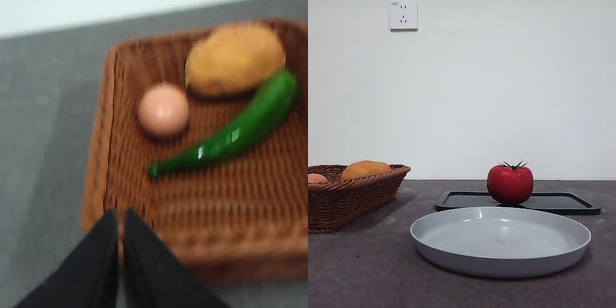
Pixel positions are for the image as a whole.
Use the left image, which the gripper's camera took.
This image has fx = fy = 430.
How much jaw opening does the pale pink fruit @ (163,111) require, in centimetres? 4.3 centimetres
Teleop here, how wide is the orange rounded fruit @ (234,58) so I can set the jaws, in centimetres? 8.9 centimetres
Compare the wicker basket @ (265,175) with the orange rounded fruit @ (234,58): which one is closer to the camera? the wicker basket
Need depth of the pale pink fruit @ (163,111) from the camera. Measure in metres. 0.347 metres
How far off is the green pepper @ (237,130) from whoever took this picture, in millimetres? 325 millimetres
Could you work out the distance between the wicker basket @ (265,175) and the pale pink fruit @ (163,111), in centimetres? 9.2 centimetres
